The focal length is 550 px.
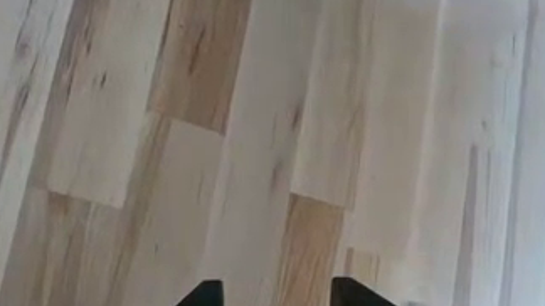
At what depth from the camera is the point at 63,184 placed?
0.237 metres

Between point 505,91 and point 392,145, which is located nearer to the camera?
point 392,145

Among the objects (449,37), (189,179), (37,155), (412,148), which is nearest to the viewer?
(37,155)

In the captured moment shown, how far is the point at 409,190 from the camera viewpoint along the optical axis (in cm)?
34.6

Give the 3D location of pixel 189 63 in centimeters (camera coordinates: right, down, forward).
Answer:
(-4.3, -4.5, 27.9)

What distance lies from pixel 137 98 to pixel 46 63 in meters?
0.044

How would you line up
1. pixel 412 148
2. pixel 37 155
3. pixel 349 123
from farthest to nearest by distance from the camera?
pixel 412 148, pixel 349 123, pixel 37 155

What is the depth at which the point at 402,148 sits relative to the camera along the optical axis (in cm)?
34.7

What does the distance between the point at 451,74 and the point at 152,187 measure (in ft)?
0.737

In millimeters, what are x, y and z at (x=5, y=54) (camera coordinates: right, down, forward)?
(-116, -43, 233)

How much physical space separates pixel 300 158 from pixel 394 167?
6.9 centimetres

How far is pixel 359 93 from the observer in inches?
13.20

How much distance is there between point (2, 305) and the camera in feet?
0.706

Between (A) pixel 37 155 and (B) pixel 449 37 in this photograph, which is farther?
(B) pixel 449 37

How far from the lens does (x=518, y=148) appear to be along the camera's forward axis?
1.336 feet

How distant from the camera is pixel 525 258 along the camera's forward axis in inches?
15.55

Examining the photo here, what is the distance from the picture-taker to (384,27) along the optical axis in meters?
0.354

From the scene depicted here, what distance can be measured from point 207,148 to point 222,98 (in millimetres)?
28

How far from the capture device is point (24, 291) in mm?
221

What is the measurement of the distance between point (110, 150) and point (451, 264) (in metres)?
0.230

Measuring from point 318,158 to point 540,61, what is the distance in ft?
0.738

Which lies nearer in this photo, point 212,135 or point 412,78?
point 212,135

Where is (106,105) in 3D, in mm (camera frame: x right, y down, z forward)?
(-78, -22, 253)
